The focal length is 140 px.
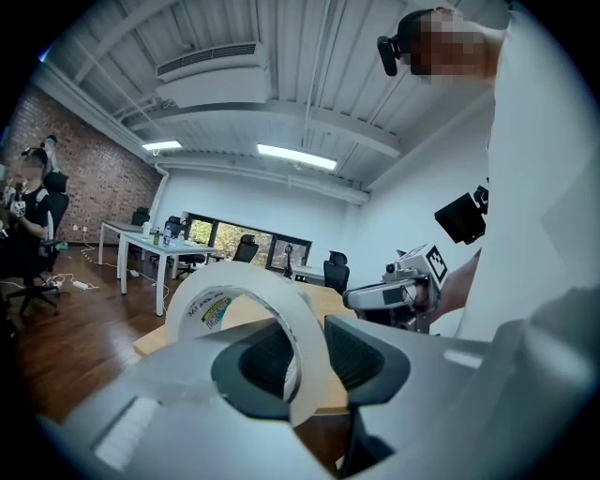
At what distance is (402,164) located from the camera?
156.3 centimetres

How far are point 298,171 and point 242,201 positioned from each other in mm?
1428

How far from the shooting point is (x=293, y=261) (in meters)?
3.181

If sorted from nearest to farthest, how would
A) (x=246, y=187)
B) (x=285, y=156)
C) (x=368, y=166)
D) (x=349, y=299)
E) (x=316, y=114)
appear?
(x=349, y=299), (x=316, y=114), (x=285, y=156), (x=368, y=166), (x=246, y=187)

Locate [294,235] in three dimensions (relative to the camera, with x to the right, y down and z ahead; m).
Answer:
(-0.180, -0.142, 3.111)

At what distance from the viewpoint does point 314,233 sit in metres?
3.127

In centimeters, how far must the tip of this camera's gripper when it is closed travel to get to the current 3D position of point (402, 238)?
180.8

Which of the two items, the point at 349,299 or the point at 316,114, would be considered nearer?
the point at 349,299

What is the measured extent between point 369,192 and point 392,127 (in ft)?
4.141

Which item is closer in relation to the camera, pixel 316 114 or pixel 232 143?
pixel 316 114

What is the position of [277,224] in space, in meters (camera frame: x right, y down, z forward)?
(-0.575, -0.392, 3.083)

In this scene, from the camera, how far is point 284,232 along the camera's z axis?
3.097 m

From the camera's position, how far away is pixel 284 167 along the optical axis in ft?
8.692

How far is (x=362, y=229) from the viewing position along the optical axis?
2.542 m

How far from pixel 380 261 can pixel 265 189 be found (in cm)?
269.6

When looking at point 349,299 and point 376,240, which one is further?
point 376,240

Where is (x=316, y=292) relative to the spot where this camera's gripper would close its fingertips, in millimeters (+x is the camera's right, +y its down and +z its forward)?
(99, 355, 985)

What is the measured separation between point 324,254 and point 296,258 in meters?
0.642

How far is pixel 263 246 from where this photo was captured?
10.486ft

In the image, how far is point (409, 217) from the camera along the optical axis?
1.419 m

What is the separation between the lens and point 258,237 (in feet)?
10.443

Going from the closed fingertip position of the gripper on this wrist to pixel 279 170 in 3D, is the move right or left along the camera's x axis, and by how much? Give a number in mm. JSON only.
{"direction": "left", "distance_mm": 466}

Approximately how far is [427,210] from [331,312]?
4.582 ft

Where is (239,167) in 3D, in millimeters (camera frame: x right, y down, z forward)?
(-1261, -1492, 2486)

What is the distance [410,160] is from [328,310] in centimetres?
202.8

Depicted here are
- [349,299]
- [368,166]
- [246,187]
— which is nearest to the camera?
[349,299]

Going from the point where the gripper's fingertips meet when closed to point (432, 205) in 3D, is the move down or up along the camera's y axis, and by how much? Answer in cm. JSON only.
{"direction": "up", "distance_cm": 41.6}
